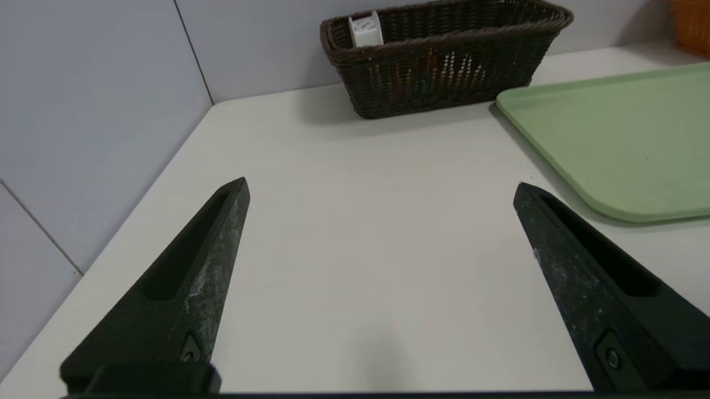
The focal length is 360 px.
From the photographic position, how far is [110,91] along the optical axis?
0.373m

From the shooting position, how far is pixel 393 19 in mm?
539

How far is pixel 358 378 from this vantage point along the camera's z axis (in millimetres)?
202

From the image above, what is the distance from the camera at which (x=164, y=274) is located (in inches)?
3.20

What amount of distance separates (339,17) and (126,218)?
1.313 feet

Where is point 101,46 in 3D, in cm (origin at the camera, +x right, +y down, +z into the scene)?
(-26.3, -16.2, 36.7)

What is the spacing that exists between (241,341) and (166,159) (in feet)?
1.077

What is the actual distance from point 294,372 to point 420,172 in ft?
0.736

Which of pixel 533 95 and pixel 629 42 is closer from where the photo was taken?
pixel 533 95

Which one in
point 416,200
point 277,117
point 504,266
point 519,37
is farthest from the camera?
point 277,117

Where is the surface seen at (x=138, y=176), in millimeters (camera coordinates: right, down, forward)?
(-245, -29, 405)

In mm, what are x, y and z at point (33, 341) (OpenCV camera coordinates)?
(-230, 100, 254)

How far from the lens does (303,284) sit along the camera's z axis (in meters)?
0.264

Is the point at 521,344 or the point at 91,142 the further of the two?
the point at 91,142

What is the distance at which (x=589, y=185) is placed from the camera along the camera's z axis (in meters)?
0.304

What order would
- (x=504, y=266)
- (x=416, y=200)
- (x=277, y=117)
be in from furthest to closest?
(x=277, y=117) > (x=416, y=200) > (x=504, y=266)

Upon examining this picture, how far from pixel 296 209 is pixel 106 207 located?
18.7 cm

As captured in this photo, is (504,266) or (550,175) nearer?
(504,266)

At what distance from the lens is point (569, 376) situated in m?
0.186

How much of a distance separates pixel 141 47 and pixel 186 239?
0.460 meters

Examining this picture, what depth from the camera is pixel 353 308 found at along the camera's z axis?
0.240m

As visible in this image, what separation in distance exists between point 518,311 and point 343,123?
339 millimetres

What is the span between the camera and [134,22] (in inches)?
17.06
